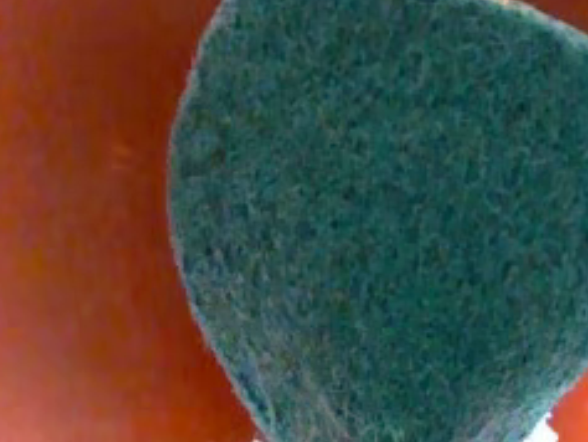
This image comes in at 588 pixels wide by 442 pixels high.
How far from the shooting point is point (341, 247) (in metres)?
0.090

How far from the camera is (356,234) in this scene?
9.0 centimetres

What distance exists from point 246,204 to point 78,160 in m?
0.026

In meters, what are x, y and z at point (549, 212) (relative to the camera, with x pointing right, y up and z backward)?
(0.028, 0.001, -0.087)

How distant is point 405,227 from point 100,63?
4.5cm

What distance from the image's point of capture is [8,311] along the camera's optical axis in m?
0.110

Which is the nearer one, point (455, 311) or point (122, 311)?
point (455, 311)

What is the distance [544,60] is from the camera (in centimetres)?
8.7

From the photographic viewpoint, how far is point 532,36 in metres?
0.087

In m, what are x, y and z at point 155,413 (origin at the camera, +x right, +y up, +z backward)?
(-0.018, -0.026, -0.111)

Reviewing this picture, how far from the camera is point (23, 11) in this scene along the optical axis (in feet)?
0.343

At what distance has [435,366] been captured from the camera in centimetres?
8.7

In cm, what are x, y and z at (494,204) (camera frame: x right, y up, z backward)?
(2.2, 0.2, -8.7)

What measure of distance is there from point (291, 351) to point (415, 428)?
16mm

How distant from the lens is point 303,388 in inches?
3.59

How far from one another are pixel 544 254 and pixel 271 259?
3.1 centimetres

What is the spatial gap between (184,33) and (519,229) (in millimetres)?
49

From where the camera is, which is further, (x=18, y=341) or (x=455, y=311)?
(x=18, y=341)

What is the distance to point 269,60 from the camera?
3.61 inches
